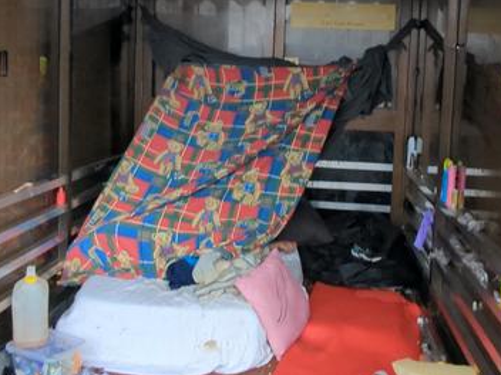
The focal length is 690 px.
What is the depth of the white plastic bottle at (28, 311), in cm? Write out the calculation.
Edge pixels: (30, 265), (30, 347)
Physical size ~ 33.4 cm
Apparent size = 347 - 265 = 82 px
Distance = focal length * physical size / apparent size = 690 * 33.4 / 82 = 281.0 cm
